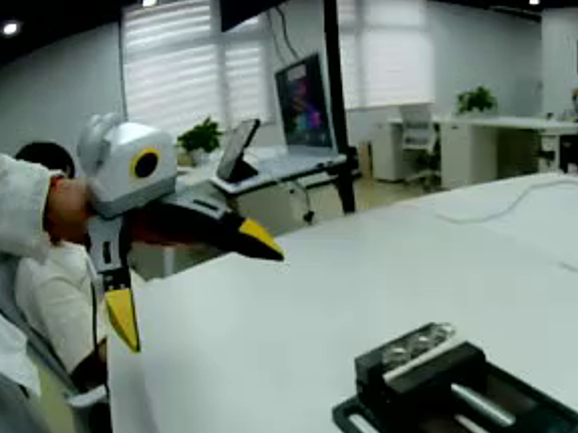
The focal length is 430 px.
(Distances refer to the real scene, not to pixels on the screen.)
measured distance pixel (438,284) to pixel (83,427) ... 75.8 centimetres
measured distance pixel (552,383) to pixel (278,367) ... 25.0 centimetres
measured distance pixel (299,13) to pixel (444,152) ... 234.1 centimetres
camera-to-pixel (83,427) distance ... 75.3 centimetres
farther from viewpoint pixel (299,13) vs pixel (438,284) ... pixel (299,13)
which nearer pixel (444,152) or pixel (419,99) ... pixel (444,152)
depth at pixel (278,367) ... 38.9 centimetres
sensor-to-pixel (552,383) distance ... 27.3 centimetres
